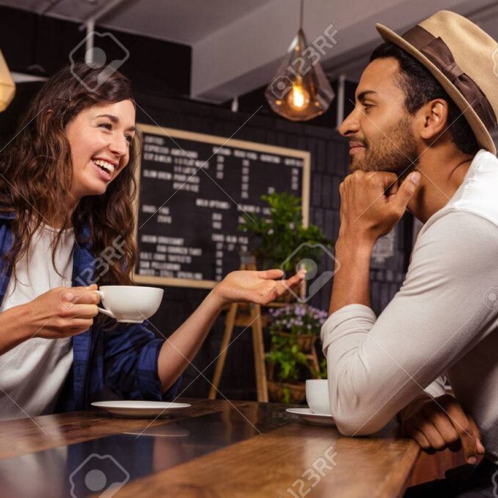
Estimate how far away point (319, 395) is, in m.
1.486
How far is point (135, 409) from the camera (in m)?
1.371
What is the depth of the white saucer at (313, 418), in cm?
141.4
